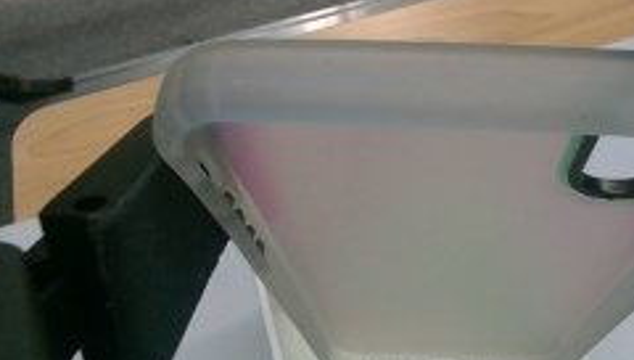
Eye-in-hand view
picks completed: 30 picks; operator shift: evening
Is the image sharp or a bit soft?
The image is a bit soft and lacks fine detail.
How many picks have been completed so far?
30 picks have been completed.
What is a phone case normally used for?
It protects a phone from scratches and knocks.
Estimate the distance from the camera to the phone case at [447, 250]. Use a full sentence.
The camera is separated from the phone case at [447, 250] by 9.6 cm.
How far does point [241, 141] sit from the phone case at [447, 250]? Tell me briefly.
The phone case at [447, 250] and point [241, 141] are 4.1 cm apart.
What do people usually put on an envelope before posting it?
A stamp and an address
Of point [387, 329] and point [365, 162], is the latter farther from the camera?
No
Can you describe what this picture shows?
A translucent, frosted phone case is seen up close above a light wooden surface, with a black gripper part at the left.
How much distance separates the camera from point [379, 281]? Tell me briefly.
Measured from the camera, point [379, 281] is 11.2 cm away.
